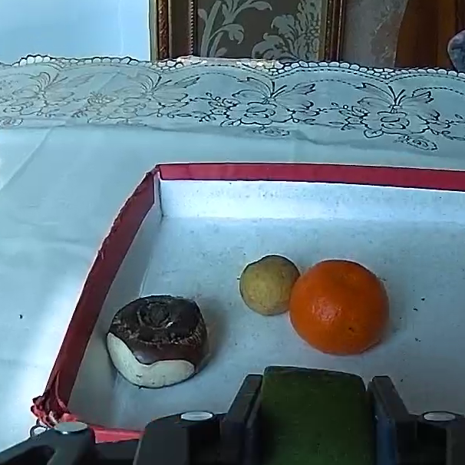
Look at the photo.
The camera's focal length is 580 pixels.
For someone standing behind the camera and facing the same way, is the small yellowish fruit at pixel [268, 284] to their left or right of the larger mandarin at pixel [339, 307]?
Left.
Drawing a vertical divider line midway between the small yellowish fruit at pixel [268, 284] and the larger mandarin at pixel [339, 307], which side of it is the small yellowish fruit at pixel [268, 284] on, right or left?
Left.
